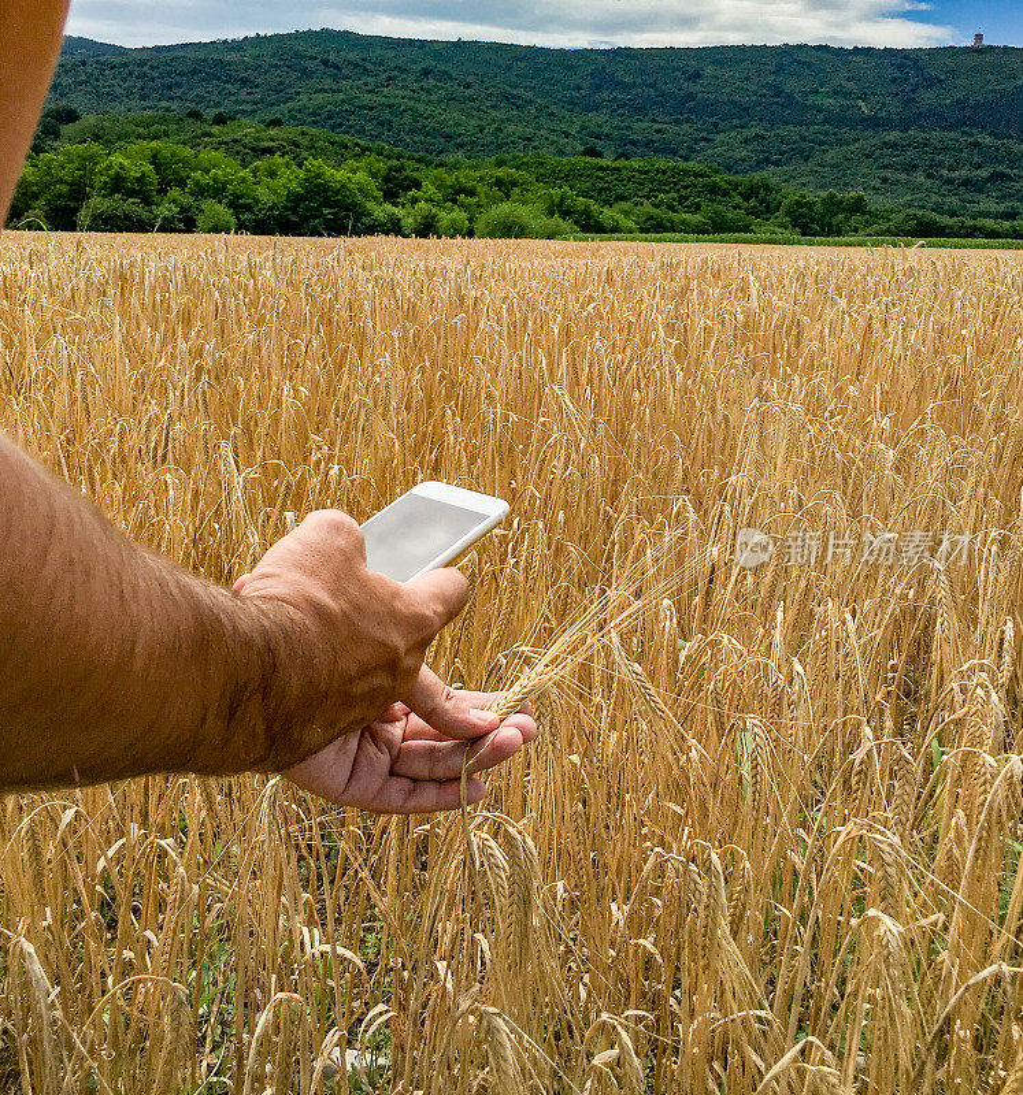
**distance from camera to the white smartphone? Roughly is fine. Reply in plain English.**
The photo places the white smartphone at a depth of 80cm.

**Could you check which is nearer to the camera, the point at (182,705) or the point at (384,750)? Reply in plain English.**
Between the point at (182,705) and the point at (384,750), the one closer to the camera is the point at (182,705).

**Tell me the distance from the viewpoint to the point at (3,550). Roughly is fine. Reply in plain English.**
The point at (3,550) is at a depth of 56cm.

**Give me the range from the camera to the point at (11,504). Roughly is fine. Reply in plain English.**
From the viewpoint of this photo, the point at (11,504) is 56cm away.

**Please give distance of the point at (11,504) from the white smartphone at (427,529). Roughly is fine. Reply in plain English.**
The segment joining the point at (11,504) and the white smartphone at (427,529) has a length of 28cm.

